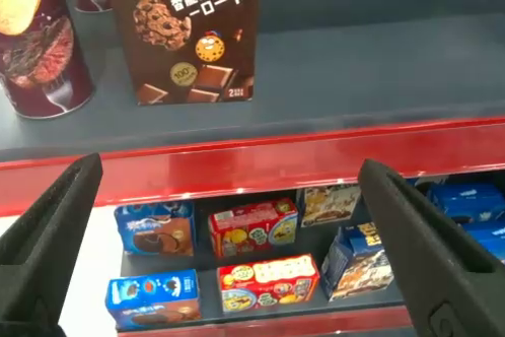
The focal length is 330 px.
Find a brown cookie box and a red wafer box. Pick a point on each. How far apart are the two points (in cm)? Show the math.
Brown cookie box: at (189, 44), depth ≈ 21.0 cm
Red wafer box: at (261, 284), depth ≈ 46.4 cm
Gap across the image ≈ 24.4 cm
Depth gap = 46.4 - 21.0 = 25.4 cm
Straight-line distance = √(gap across the image² + depth gap²) = √(24.4² + 25.4²) = 35.2 cm
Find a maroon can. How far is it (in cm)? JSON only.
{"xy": [19, 29], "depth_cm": 20.2}
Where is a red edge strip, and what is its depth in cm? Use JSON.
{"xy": [389, 318], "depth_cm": 52.9}
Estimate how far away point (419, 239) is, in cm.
8.9
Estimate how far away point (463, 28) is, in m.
0.302
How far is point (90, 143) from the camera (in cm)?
22.7
